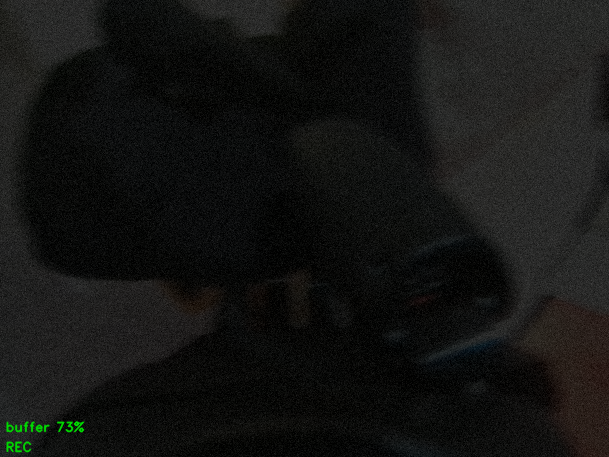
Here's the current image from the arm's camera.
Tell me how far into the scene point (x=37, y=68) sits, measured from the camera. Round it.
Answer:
19 in
